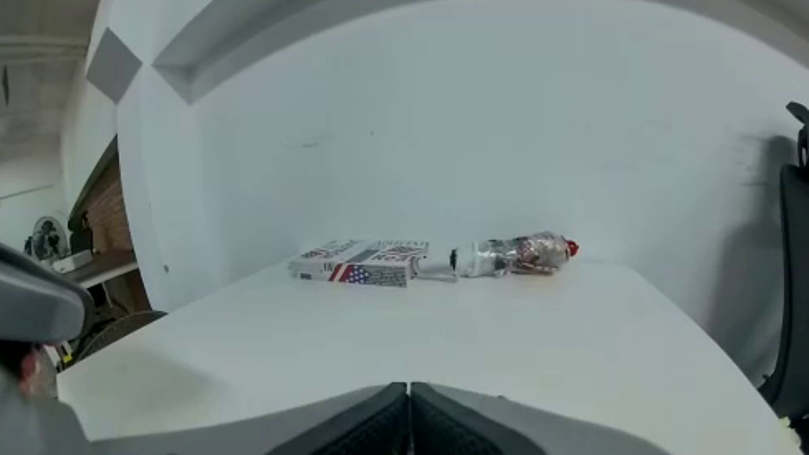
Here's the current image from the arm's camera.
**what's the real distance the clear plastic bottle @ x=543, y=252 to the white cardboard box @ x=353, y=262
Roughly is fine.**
13 in

